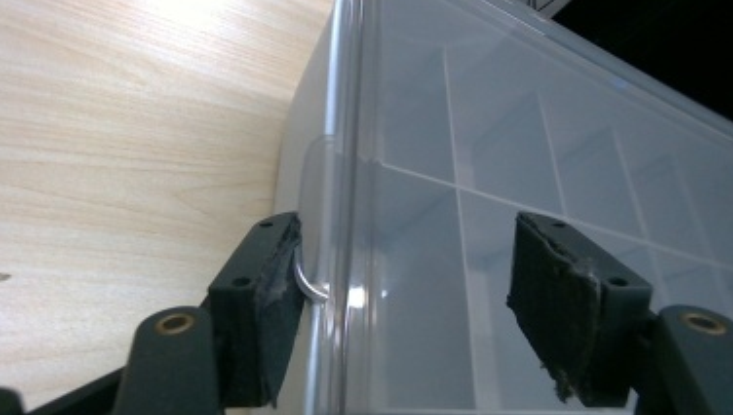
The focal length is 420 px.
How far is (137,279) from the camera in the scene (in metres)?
0.151

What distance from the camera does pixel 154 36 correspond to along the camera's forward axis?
19.2 cm

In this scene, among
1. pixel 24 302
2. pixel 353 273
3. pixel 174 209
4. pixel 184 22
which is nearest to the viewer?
pixel 353 273

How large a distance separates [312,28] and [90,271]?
0.169m

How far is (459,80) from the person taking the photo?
20.4cm

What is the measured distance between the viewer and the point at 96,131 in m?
0.164

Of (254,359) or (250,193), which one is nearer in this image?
(254,359)

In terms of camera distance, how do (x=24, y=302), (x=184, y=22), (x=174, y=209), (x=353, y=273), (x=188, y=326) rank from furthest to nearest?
(x=184, y=22)
(x=174, y=209)
(x=24, y=302)
(x=353, y=273)
(x=188, y=326)

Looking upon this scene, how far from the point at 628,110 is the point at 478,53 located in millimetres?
97

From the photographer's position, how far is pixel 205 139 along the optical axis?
184 mm

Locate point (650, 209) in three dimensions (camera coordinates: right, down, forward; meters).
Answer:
(0.151, 0.001, 0.221)

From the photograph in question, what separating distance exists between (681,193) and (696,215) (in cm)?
1.5

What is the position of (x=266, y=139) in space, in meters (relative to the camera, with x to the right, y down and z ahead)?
(-0.047, -0.032, 0.198)

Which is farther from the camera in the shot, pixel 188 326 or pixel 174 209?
pixel 174 209

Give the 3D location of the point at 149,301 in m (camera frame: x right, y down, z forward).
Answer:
(-0.077, 0.033, 0.150)

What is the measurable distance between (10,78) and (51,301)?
0.085 metres

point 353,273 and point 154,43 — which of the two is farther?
point 154,43

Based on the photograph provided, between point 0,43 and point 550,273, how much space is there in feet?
0.667

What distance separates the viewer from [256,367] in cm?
7.2

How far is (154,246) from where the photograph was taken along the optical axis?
158 mm

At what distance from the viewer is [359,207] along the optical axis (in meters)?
0.097

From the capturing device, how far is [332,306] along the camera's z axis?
3.36 inches

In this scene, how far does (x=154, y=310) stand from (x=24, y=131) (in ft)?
0.260
